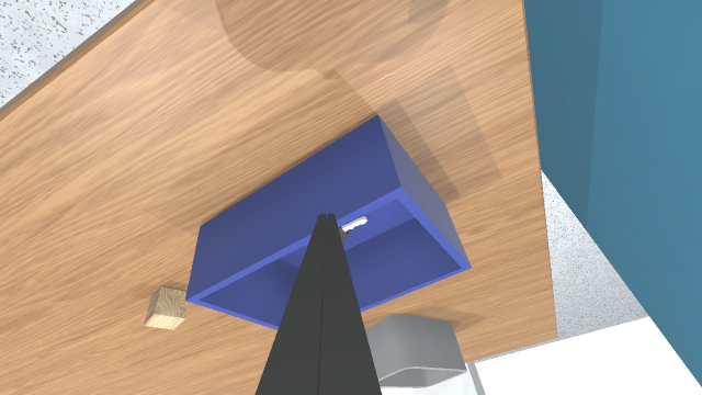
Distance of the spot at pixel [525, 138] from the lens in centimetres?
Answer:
23.4 centimetres
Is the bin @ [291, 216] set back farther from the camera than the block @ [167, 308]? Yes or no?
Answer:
no
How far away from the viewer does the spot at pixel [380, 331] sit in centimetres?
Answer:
45.0 centimetres
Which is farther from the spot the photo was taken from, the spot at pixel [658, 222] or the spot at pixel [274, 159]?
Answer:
the spot at pixel [658, 222]
